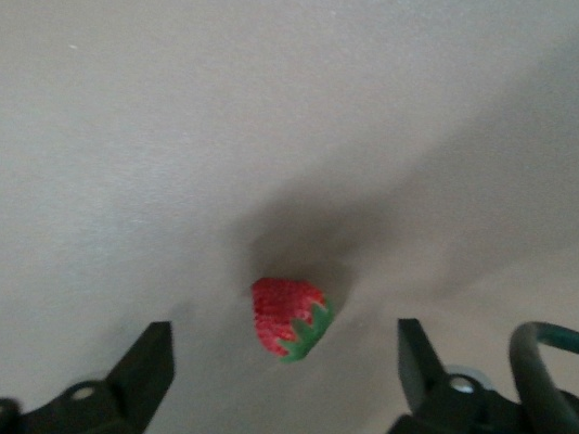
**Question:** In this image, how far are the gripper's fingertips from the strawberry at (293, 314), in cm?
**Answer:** 0.6

